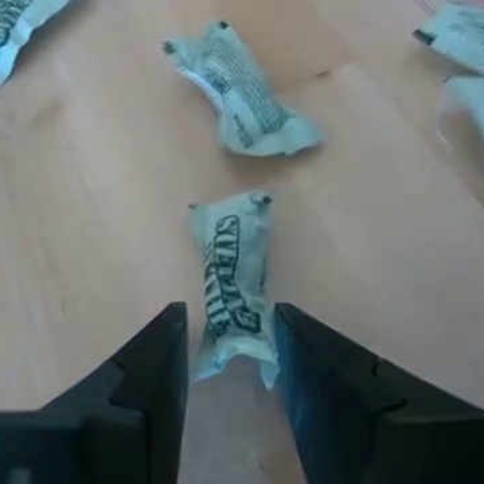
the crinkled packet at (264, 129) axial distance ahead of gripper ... 0.035 m.
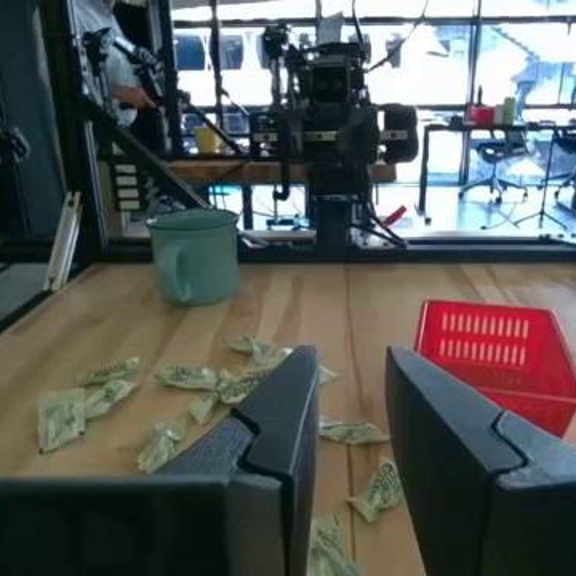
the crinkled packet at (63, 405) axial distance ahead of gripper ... 0.256 m.
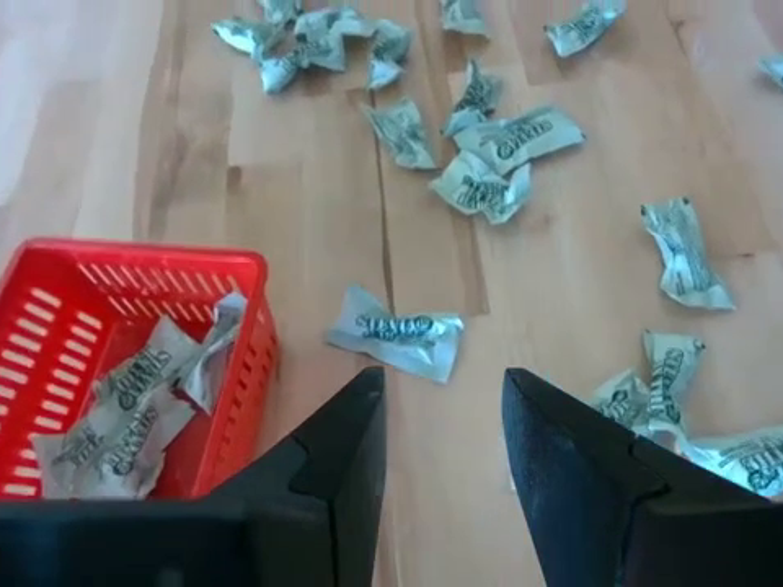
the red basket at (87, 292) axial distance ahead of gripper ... 0.129 m.
